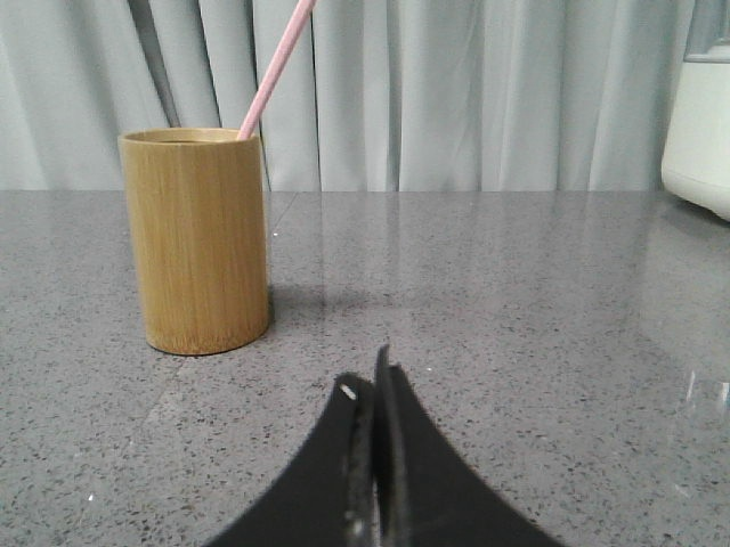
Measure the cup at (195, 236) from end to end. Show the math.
Real size ≈ 14.9 cm
Opposite edges: (188, 129), (204, 353)
Apparent size = sqrt((204 - 188)^2 + (353 - 129)^2) = 225 px
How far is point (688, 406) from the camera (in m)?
0.29
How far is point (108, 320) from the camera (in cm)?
39.9
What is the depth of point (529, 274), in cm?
47.7
